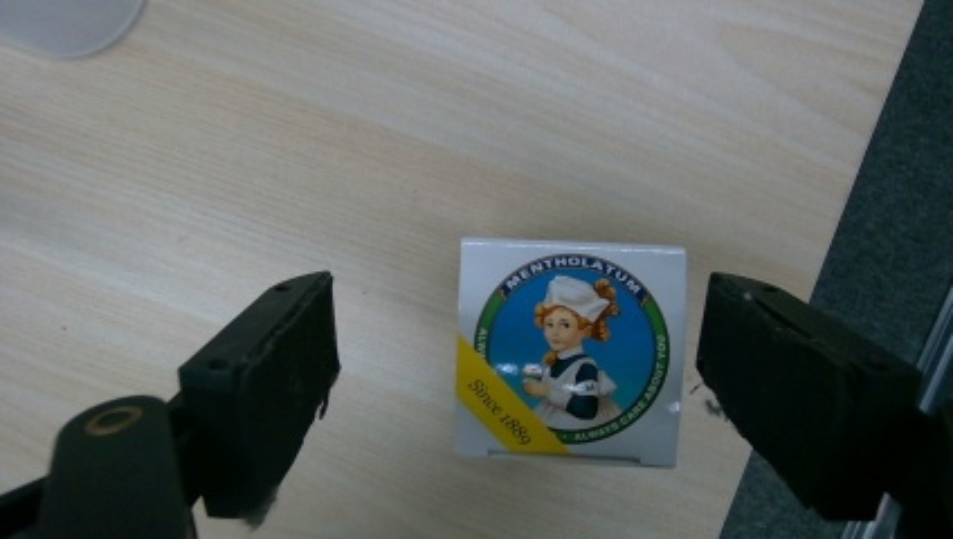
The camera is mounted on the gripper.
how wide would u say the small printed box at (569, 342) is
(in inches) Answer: about 1.7 in
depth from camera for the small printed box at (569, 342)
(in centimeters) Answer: about 9.6 cm
